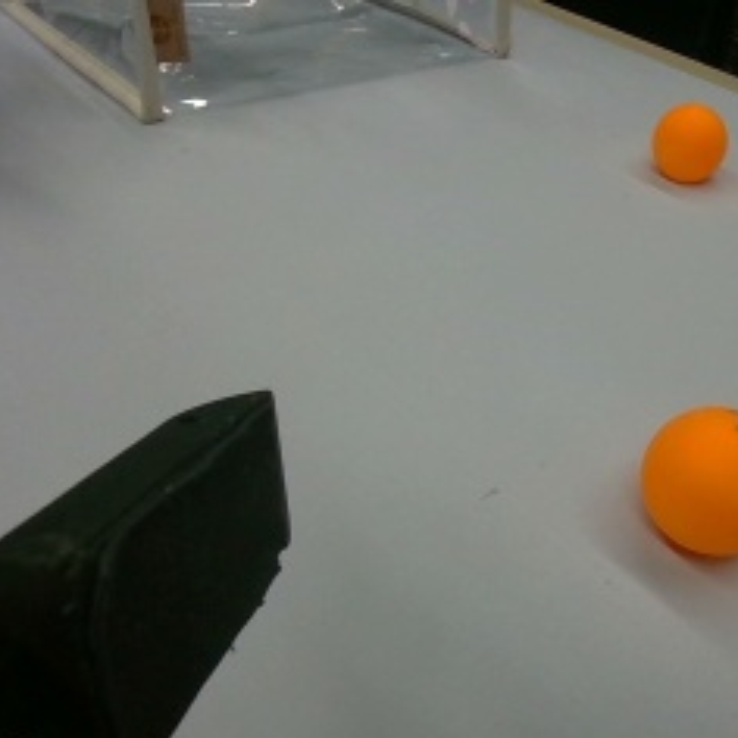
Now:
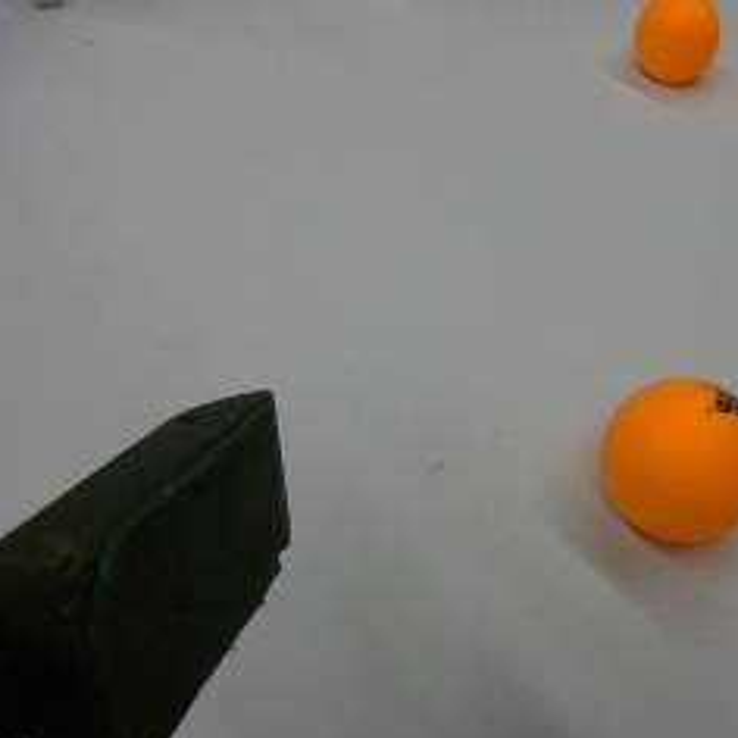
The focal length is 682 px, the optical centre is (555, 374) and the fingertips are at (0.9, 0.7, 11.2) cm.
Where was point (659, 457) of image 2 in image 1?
[693, 474]
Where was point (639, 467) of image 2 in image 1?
[676, 484]
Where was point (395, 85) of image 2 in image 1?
[442, 183]
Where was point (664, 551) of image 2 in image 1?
[699, 566]
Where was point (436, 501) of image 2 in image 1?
[489, 521]
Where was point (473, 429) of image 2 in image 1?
[522, 461]
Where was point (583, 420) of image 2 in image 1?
[622, 452]
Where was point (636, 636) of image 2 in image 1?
[677, 640]
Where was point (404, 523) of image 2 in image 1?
[461, 540]
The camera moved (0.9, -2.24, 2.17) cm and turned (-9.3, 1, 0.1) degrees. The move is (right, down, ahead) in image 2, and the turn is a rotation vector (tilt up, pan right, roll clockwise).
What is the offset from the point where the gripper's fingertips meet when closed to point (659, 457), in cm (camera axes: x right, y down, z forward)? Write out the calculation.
Same point in image 1: (693, 474)
Lens distortion: small
Without the rotation = (693, 474) rotated by (9.3, -1, -0.1) degrees = (679, 362)
Disparity in y = 362 - 457 = -95 px
Pixels from centre = 362 - 374 = -12 px
Depth = (focal length * move down - pixels from centre * move ahead) / disparity = (682 * (-2.24) - (-12) * 2.17) / (-95) = (-1527.68 - (-26.04)) / (-95) = -1501.64 / (-95) = 15.8 cm
Right of the camera = (x - centre x) * depth / focal length = (659 - 555) * 15.8 / 682 = 2.4 cm
Down from the camera = (y - centre y) * depth / focal length = (457 - 374) * 15.8 / 682 = 1.9 cm
From the fingertips = (right, down, depth) - fingertips = (2.4, 1.9, 15.8) - (0.9, 0.7, 11.2) = (1.5, 1.2, 4.6) cm
Between the fingers? no
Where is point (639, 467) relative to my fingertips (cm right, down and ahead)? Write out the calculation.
Same point in image 1: (676, 484)
Lens distortion: small
Without the rotation = (676, 484) rotated by (9.3, -1, -0.1) degrees = (662, 372)
Disparity in y = 372 - 467 = -95 px
Pixels from centre = 372 - 374 = -2 px
Depth = (focal length * move down - pixels from centre * move ahead) / disparity = (682 * (-2.24) - (-2) * 2.17) / (-95) = (-1527.68 - (-4.34)) / (-95) = -1523.34 / (-95) = 16.0 cm
Right of the camera = (x - centre x) * depth / focal length = (639 - 555) * 16.0 / 682 = 2.0 cm
Down from the camera = (y - centre y) * depth / focal length = (467 - 374) * 16.0 / 682 = 2.2 cm
From the fingertips = (right, down, depth) - fingertips = (2.0, 2.2, 16.0) - (0.9, 0.7, 11.2) = (1.1, 1.5, 4.8) cm
Between the fingers? no
